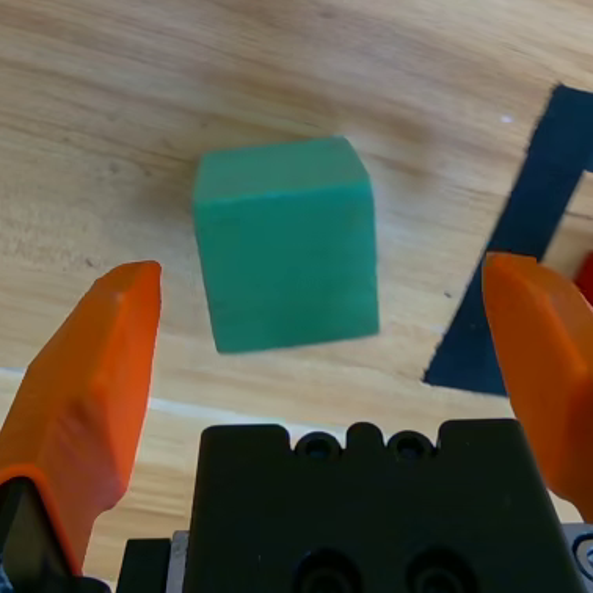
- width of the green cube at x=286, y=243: 4.0 cm
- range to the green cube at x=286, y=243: 13.9 cm
